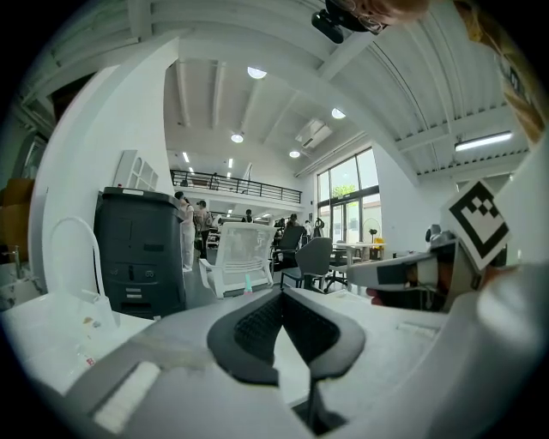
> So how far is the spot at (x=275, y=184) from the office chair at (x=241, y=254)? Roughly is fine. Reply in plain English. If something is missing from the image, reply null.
~5.7 metres
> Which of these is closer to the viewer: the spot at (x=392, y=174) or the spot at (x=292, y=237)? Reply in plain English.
The nearer one is the spot at (x=292, y=237).
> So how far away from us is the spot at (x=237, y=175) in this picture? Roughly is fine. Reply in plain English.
It's 5.8 metres away.
